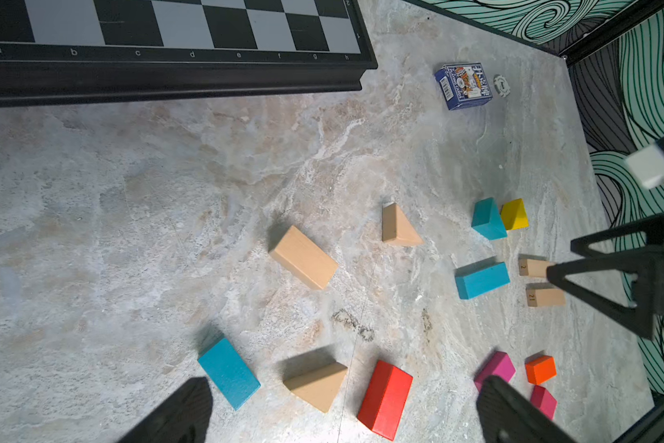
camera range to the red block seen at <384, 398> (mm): 268
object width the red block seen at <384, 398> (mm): 39
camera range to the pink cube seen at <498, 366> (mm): 356
